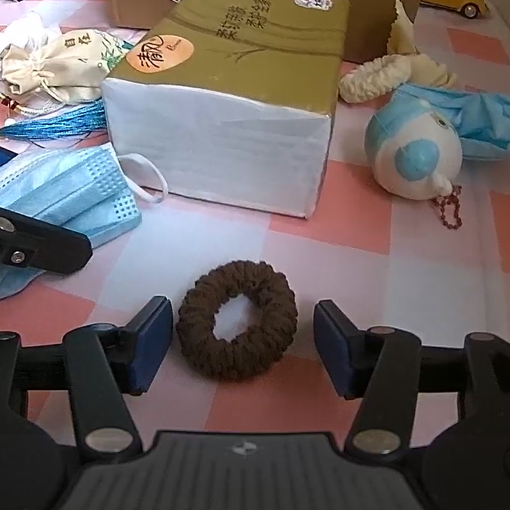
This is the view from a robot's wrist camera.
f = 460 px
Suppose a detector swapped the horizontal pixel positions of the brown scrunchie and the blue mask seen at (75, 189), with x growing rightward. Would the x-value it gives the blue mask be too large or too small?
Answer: Too large
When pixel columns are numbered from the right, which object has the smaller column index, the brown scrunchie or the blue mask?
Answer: The brown scrunchie
